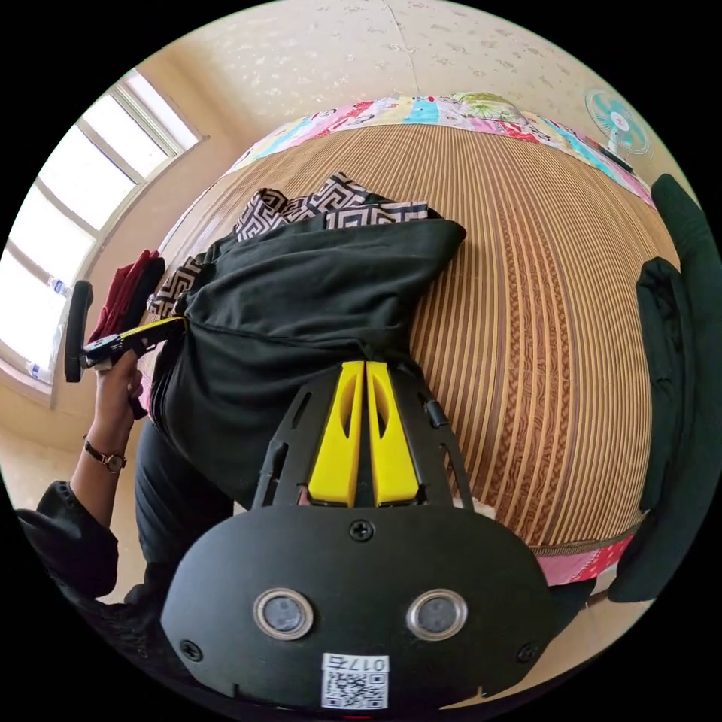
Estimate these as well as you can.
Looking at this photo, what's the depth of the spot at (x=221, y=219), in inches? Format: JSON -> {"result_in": 15.6}
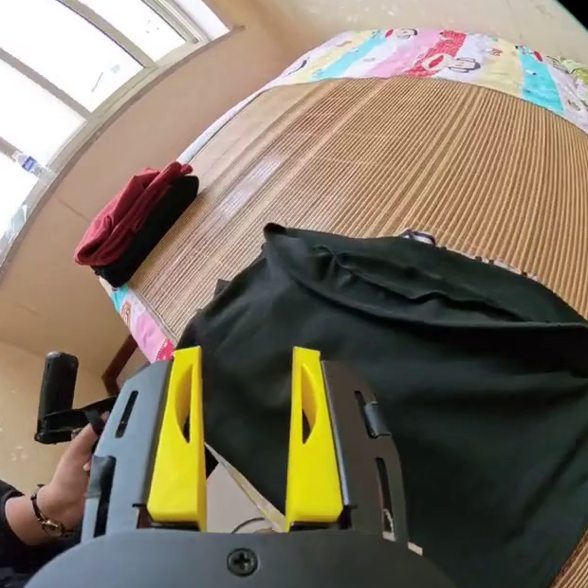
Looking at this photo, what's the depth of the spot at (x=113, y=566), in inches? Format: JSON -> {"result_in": 0.9}
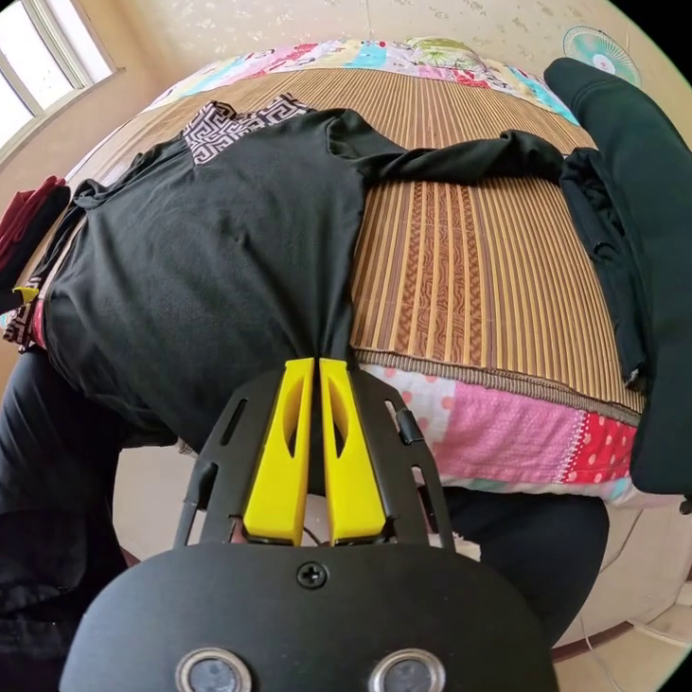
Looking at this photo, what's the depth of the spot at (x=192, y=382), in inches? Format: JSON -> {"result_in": 7.4}
